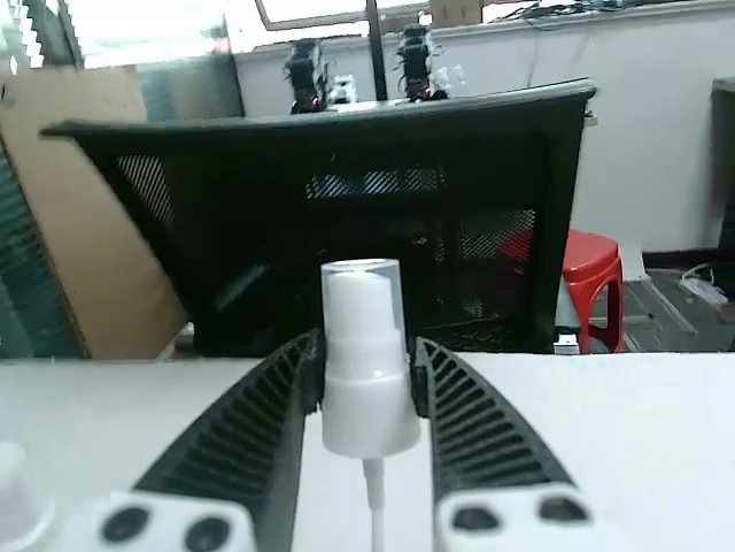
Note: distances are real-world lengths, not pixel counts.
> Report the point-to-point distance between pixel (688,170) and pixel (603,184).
approx. 0.9 ft
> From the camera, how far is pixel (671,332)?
approx. 5.6 ft
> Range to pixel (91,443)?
approx. 1.3 ft
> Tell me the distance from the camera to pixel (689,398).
approx. 1.2 ft
